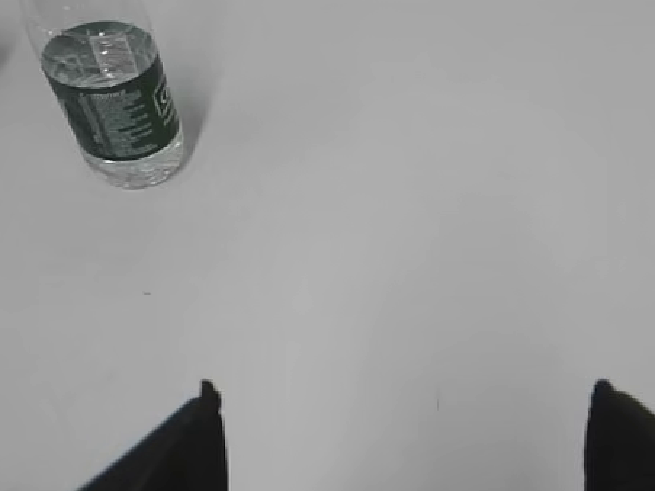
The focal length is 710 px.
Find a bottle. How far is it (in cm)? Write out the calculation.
Position in the image: (108, 83)
Edges: (53, 91), (158, 51)
Apparent span = sqrt((158 - 53)^2 + (91 - 51)^2) = 112 px
Actual span ≈ 6.0 cm
Depth = focal length * actual span / apparent span = 710 * 6.0 / 112 = 38.0 cm
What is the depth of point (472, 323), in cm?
40.4
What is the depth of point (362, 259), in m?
0.425
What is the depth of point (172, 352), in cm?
38.4
